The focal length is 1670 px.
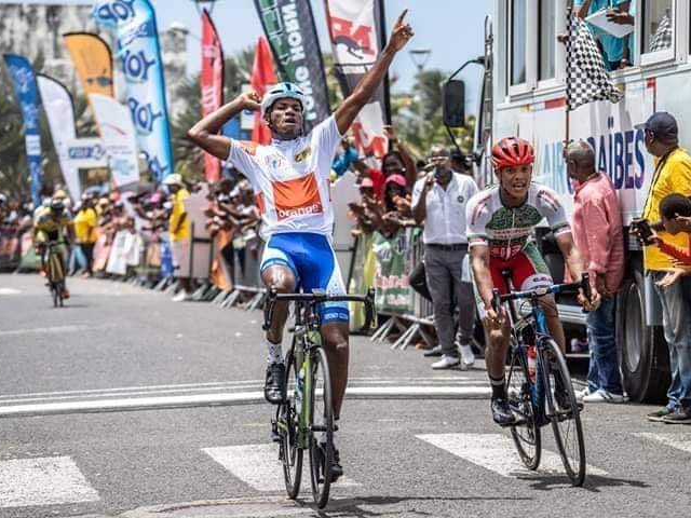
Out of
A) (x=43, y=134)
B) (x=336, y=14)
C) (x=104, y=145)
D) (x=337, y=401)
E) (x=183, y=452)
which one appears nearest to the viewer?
(x=337, y=401)

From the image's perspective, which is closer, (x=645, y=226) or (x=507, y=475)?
(x=507, y=475)

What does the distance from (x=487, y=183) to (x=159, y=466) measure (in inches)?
297

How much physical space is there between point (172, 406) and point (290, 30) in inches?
448

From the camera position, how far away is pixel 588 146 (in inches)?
497

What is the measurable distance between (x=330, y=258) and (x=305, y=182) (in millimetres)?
432

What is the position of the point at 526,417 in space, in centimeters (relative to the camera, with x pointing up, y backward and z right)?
(-84, -889, 96)

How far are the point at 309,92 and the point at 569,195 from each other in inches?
376

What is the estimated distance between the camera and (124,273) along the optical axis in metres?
39.4

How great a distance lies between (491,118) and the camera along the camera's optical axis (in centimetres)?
1577

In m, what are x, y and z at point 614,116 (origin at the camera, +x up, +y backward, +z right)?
(1.07, -12.49, 2.02)

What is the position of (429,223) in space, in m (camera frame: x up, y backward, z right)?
(0.34, -15.98, 0.80)

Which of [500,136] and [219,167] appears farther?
[219,167]

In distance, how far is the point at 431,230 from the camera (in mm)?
15949

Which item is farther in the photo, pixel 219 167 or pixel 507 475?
pixel 219 167

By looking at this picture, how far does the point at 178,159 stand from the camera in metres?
71.5

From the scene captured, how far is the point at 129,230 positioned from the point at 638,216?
28617 millimetres

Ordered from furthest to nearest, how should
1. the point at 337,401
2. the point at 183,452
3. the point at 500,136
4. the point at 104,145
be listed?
the point at 104,145 > the point at 500,136 > the point at 183,452 > the point at 337,401

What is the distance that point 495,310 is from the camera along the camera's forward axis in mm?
8800

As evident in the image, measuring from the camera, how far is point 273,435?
28.2 feet

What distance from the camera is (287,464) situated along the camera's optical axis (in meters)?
8.25

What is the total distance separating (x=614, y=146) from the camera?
1251 centimetres

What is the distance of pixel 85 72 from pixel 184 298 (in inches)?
417
